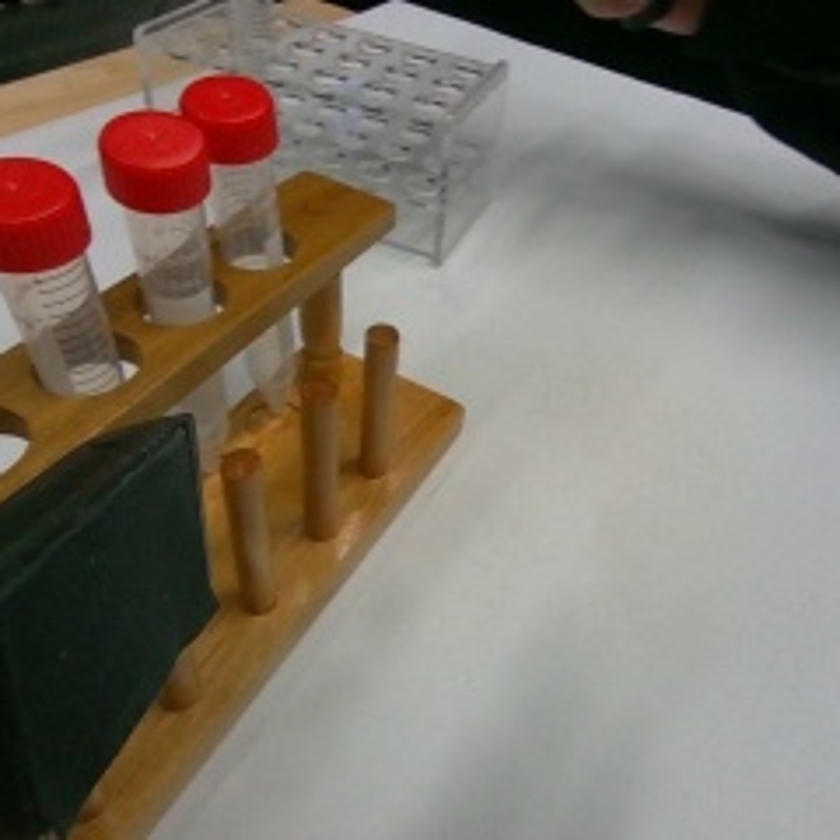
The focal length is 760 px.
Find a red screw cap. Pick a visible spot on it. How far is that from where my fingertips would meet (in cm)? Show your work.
Where the fingertips would meet: pixel (559, 464), depth ~ 11.2 cm
Red screw cap: pixel (225, 99), depth ~ 16.9 cm
Ahead = object depth - fingertip depth = 16.9 - 11.2 = 5.7 cm
Right of the fingertips ~ -6.9 cm
Down from the fingertips ~ -7.8 cm
Straight-line distance = sqrt(ahead**2 + right**2 + down**2) = sqrt(5.7**2 + (-6.9)**2 + (-7.8)**2) = 11.9 cm
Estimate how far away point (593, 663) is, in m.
0.228
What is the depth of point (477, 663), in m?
0.223
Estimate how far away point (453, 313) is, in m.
0.344
